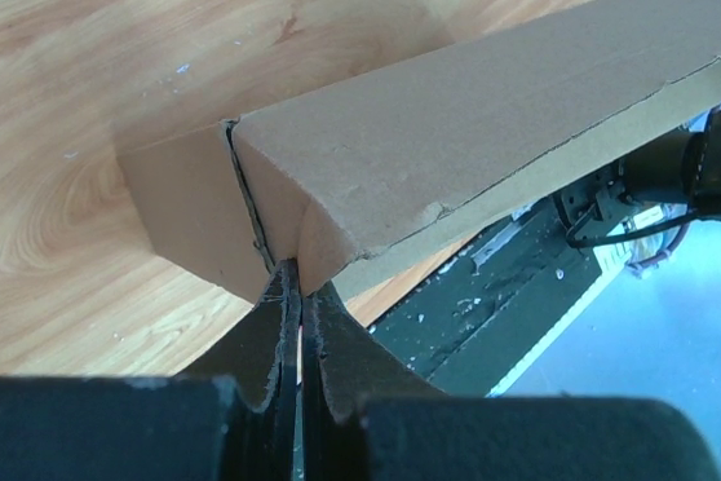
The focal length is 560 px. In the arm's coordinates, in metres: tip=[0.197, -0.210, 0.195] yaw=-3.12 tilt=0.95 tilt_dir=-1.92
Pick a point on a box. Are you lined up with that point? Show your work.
Box: pixel (354, 175)
Spot straight below the gripper: (228, 251)
Offset right in the image ≈ 0.004 m
Offset up in the image ≈ 0.025 m
Image right, in the arm's axes = (cos(yaw), sin(yaw)) = (cos(-3.12), sin(-3.12)) = (-1.000, -0.022)
Image up, in the arm's axes = (-sin(yaw), cos(yaw)) = (0.022, -1.000)
Move = offset right × image right + offset up × image up = 0.004 × (-1.000, -0.022) + 0.025 × (0.022, -1.000) = (-0.003, -0.025) m
Target = tip + move = (0.197, -0.210) + (-0.003, -0.025) = (0.194, -0.235) m
Distance to move = √((-0.003)² + (-0.025)²) = 0.025 m
Lined up (within 0.02 m)? 0.025 ≥ 0.02, so no
